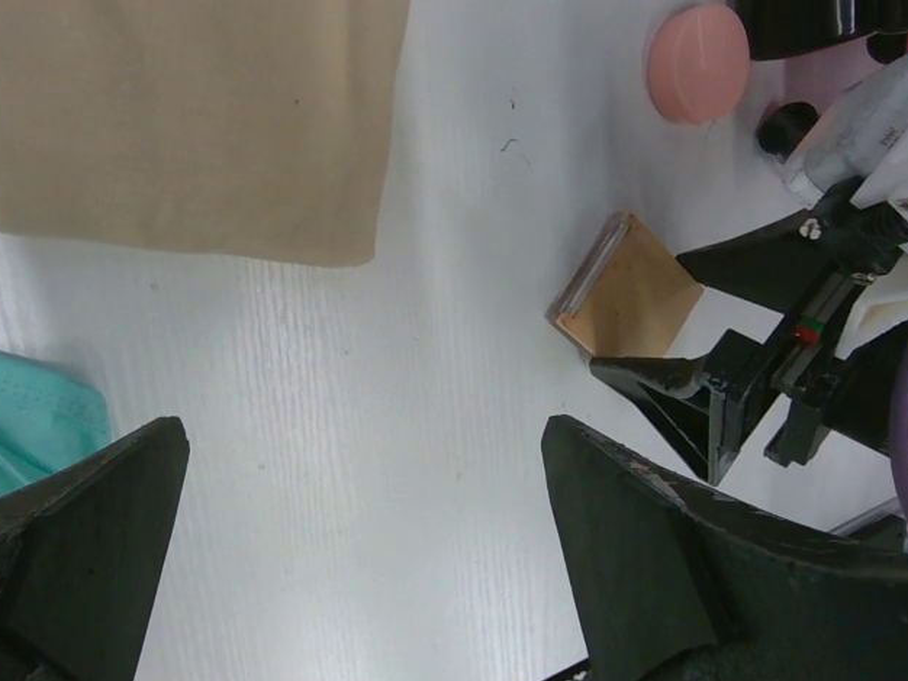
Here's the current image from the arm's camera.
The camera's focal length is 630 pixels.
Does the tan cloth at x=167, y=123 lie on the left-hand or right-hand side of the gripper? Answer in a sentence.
To line up with the tan cloth at x=167, y=123, the gripper must shift left.
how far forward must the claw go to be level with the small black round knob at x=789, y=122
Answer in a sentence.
The forward offset of the small black round knob at x=789, y=122 from the gripper's fingertips along the gripper's pointing direction is 226 mm.
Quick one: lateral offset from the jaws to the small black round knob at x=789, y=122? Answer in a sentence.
The lateral move that lines the hand up with the small black round knob at x=789, y=122 is 230 mm to the right.
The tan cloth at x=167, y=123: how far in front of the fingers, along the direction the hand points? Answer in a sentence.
The gripper's remaining advance to be level with the tan cloth at x=167, y=123 is 107 mm.
